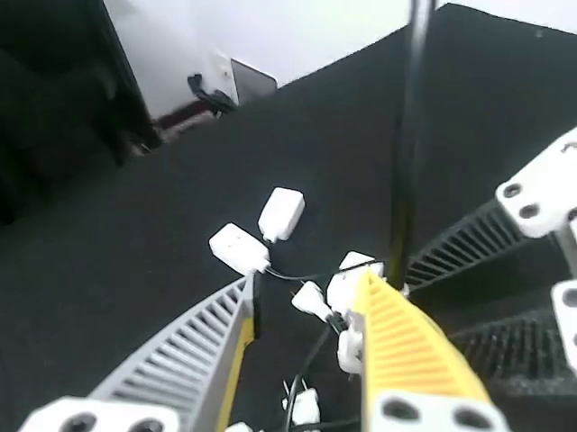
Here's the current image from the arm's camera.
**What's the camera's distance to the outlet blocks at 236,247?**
355 millimeters

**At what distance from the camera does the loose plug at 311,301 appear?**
320 millimeters

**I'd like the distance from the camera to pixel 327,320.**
313 millimeters

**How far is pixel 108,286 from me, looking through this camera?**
367 millimeters

